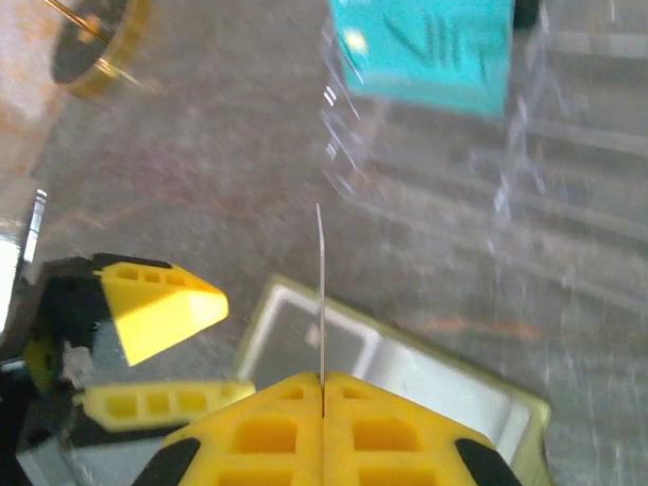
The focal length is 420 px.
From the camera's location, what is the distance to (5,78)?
1.759ft

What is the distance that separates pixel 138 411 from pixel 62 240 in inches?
14.05

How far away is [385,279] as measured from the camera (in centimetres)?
23.9

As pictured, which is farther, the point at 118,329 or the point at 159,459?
the point at 118,329

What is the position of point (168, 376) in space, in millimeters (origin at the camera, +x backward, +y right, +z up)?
(-304, -114, -98)

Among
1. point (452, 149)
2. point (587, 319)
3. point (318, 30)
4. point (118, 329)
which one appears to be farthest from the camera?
point (318, 30)

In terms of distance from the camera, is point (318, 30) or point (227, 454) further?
point (318, 30)

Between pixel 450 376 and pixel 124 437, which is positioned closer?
pixel 124 437

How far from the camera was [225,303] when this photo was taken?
0.739ft

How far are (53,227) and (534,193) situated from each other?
1.513ft

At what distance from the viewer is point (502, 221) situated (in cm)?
21.3

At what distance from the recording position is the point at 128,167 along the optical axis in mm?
400

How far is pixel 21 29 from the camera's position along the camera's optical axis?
53.0cm

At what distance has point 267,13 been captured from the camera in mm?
354

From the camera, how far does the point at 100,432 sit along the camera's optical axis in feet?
0.42

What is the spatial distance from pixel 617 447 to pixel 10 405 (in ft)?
0.78

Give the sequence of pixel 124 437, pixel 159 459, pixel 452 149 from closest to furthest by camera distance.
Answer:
pixel 159 459 < pixel 124 437 < pixel 452 149

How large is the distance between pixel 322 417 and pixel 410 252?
0.17 m

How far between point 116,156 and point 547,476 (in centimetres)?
43.0

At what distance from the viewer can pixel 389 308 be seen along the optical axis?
0.767ft

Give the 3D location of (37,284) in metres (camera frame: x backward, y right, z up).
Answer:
(-0.184, -0.127, -0.018)

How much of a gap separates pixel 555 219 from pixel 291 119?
0.627 ft

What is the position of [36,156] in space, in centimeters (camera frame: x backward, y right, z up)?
(-50.8, -35.5, 10.6)
